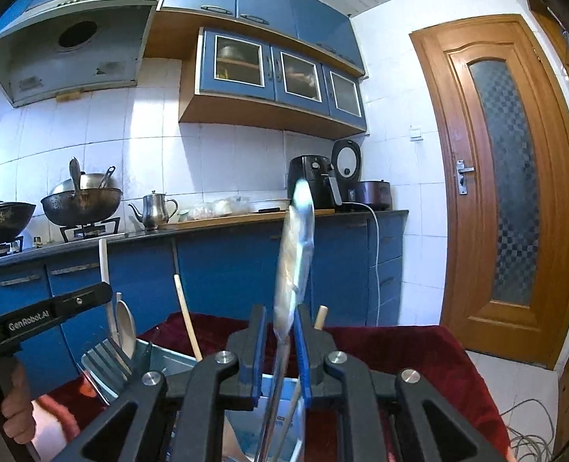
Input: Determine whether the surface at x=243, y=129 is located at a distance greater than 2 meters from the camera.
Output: Nope
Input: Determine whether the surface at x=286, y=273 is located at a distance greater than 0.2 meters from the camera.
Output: Nope
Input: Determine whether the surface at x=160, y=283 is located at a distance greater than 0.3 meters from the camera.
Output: Yep
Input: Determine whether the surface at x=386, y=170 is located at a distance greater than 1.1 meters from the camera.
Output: Yep
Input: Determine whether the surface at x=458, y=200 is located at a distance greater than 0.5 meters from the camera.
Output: Yep
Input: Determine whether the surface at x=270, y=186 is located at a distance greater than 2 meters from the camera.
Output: Nope
